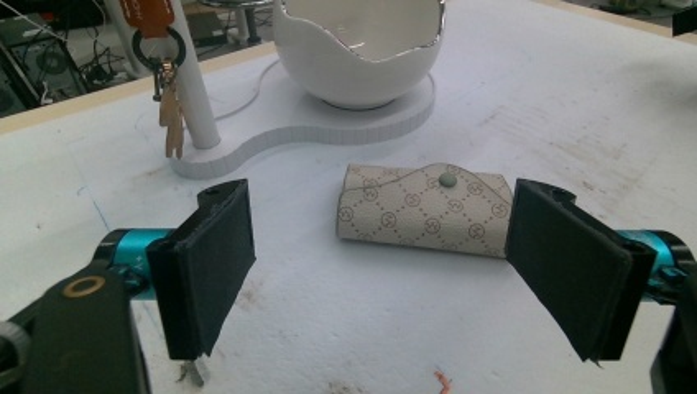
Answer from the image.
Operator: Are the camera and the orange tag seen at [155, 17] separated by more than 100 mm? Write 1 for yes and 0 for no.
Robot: 1
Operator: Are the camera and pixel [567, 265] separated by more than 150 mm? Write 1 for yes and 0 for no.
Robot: 0
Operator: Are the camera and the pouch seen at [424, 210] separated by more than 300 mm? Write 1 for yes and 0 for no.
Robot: 0
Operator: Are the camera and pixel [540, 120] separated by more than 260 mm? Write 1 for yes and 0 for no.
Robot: 1
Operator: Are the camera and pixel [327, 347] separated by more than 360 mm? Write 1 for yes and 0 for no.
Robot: 0
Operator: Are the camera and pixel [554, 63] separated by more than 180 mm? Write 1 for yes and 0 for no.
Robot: 1
